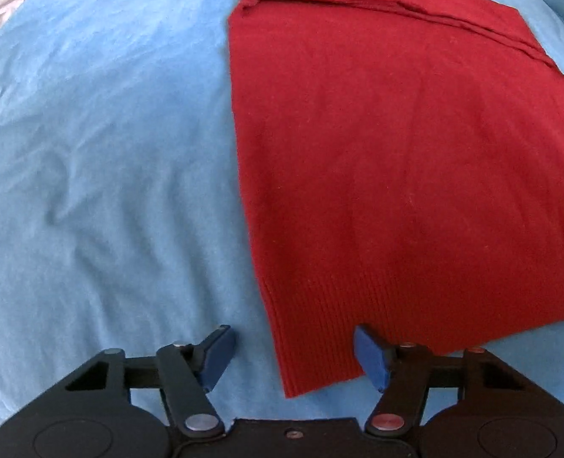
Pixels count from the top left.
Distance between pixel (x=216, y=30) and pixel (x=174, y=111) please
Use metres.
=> I get 0.108m.
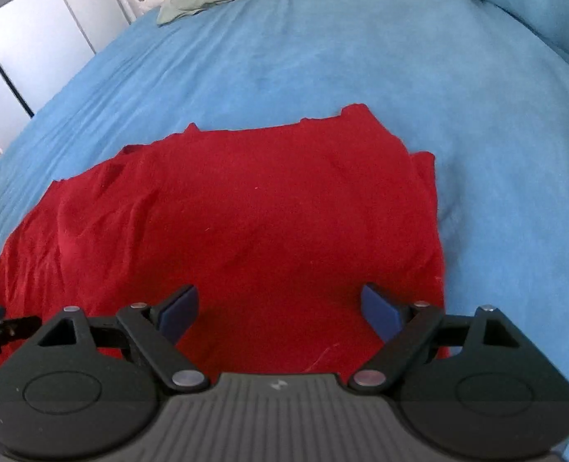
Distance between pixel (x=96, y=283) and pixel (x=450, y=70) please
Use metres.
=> I get 0.328m.
